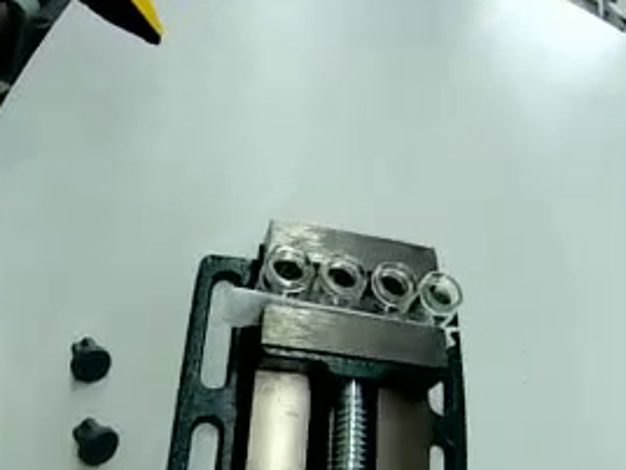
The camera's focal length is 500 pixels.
does the camera sit more than 0.1 m from the stoppers @ x=96, y=440
Yep
How do the vials @ x=344, y=277 and the spot at pixel x=216, y=73 compare, which is closer to the camera?
The nearer one is the vials @ x=344, y=277.
please estimate depth for the spot at pixel x=377, y=225
That's 0.291 m.
What is the true 3D distance from the stoppers @ x=96, y=440 to the vials @ x=344, y=277?
About 0.122 m, straight-line.
